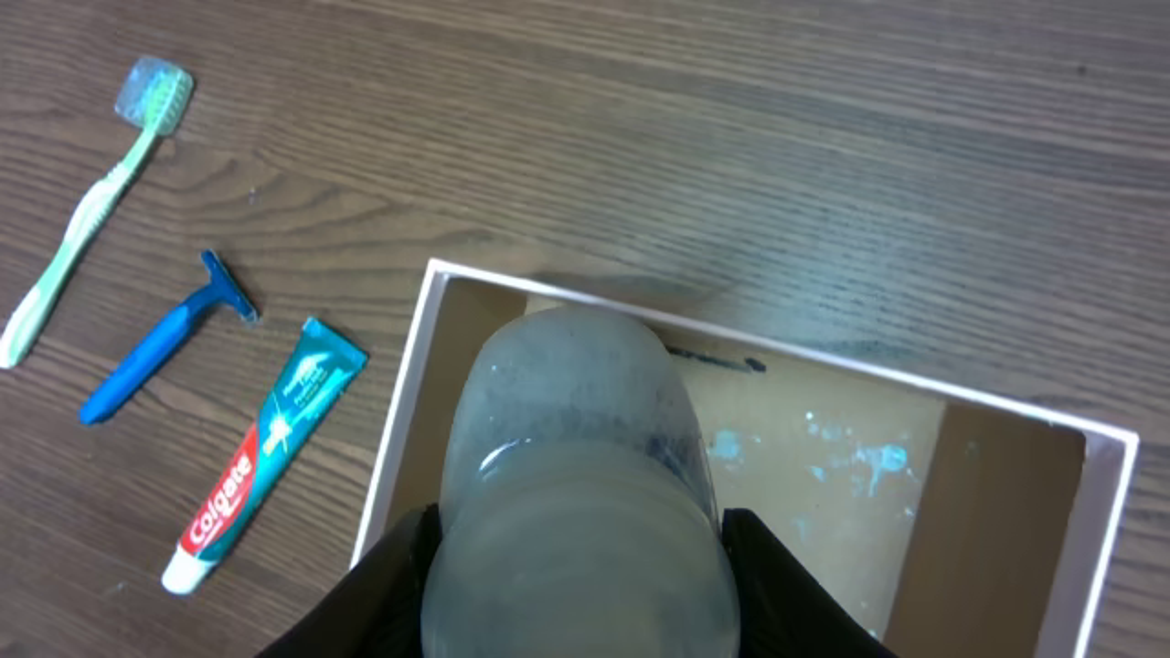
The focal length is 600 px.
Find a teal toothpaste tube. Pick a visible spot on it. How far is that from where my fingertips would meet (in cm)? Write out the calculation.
Where the fingertips would meet: pixel (578, 544), depth ≈ 9.5 cm
Teal toothpaste tube: pixel (326, 362), depth ≈ 28.4 cm
Forward = object depth - fingertip depth = 28.4 - 9.5 = 18.9 cm
Right of the fingertips ≈ -12.1 cm
Down from the fingertips ≈ -1.7 cm
Total distance = sqrt(forward^2 + right^2 + down^2) = sqrt(18.9^2 + (-12.1)^2 + (-1.7)^2) = 22.5 cm
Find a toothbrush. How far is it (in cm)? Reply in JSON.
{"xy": [156, 90], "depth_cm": 30.3}
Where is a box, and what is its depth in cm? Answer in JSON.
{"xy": [936, 490], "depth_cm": 23.7}
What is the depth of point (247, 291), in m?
0.30
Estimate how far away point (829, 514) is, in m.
0.24
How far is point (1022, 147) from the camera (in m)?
0.24
